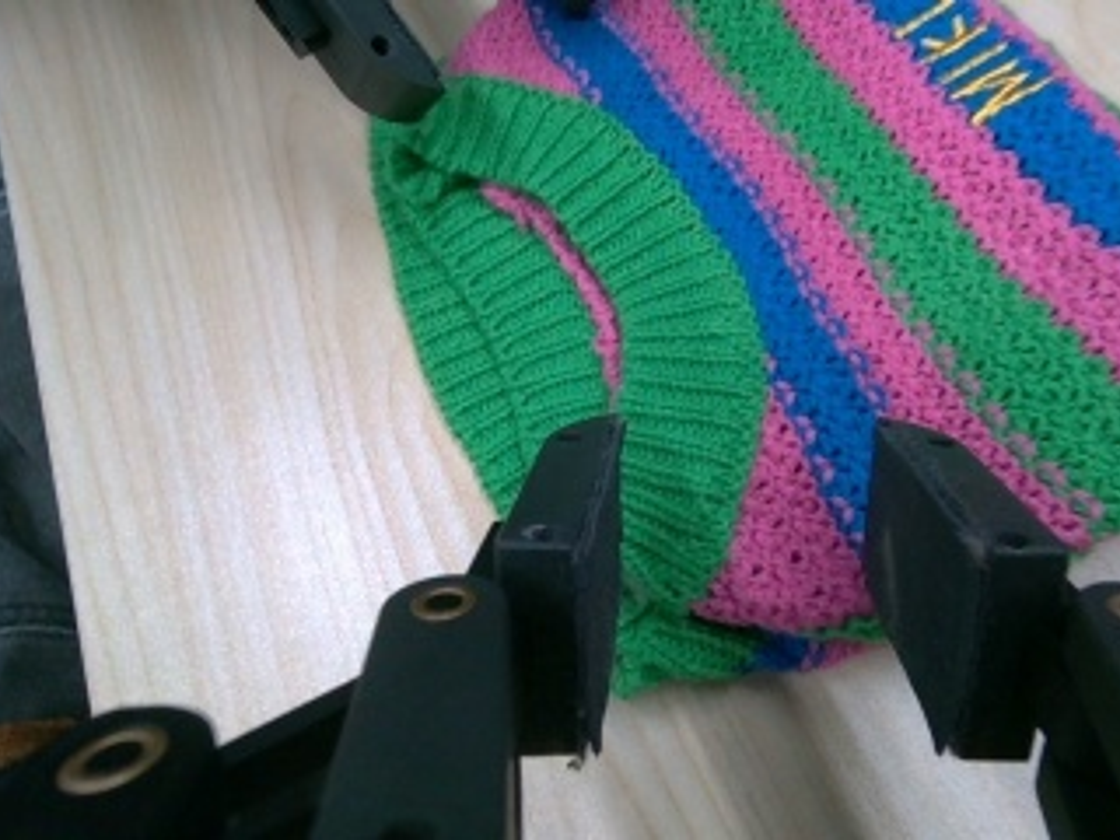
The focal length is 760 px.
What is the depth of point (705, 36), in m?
0.158
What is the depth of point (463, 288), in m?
0.148
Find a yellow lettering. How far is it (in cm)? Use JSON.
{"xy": [1002, 78], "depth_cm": 13.5}
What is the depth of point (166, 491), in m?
0.140
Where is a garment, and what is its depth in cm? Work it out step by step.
Position in the image: (771, 222)
Opposite edges: (470, 453), (1105, 104)
Apparent size = √((1105 − 470)² + (453 − 104)²) = 725 px
Physical size ≈ 11.8 cm
Distance = focal length × physical size ÷ apparent size = 760 × 11.8 ÷ 725 = 12.4 cm
